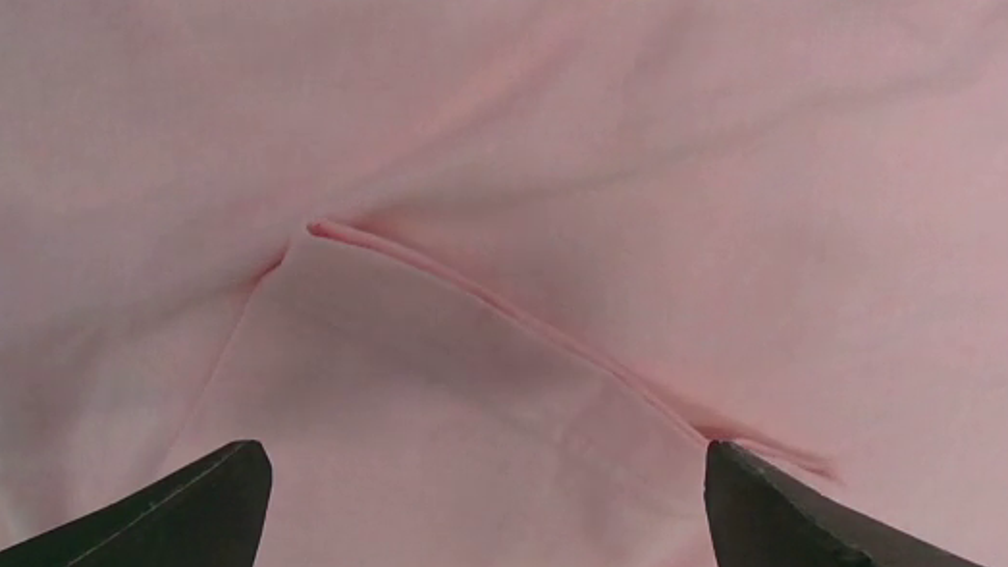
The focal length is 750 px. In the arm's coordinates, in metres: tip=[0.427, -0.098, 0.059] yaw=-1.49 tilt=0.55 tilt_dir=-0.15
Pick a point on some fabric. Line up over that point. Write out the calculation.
Fabric: pixel (488, 186)
Where the gripper would land: (466, 377)
Offset right in the image ≈ 0.005 m
Offset up in the image ≈ 0.047 m
Image right, in the arm's axes = (cos(yaw), sin(yaw)) = (cos(-1.49), sin(-1.49)) = (0.081, -0.997)
Image up, in the arm's axes = (-sin(yaw), cos(yaw)) = (0.997, 0.081)
Move = offset right × image right + offset up × image up = 0.005 × (0.081, -0.997) + 0.047 × (0.997, 0.081) = (0.047, -0.001) m
Goal = tip + move = (0.427, -0.098) + (0.047, -0.001) = (0.474, -0.099) m
Length of the move = √(0.047² + (-0.001)²) = 0.047 m
Lined up already (within 0.02 m)? 0.047 ≥ 0.02, so no
